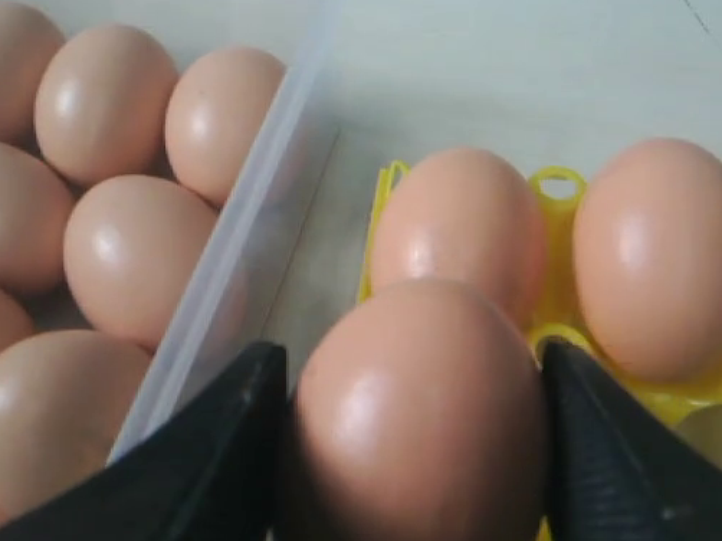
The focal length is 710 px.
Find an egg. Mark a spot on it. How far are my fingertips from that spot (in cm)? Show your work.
Where the fingertips would meet: at (417, 393), depth ≈ 12.0 cm
Egg: at (668, 242), depth ≈ 14.6 cm
Forward = object depth − fingertip depth = 14.6 − 12.0 = 2.6 cm
Right of the fingertips ≈ 5.1 cm
Down from the fingertips ≈ -2.4 cm
Distance = √(forward² + right² + down²) = √(2.6² + 5.1² + (-2.4)²) = 6.2 cm
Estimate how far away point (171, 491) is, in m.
0.07
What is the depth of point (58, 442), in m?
0.15
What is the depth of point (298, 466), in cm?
9.6
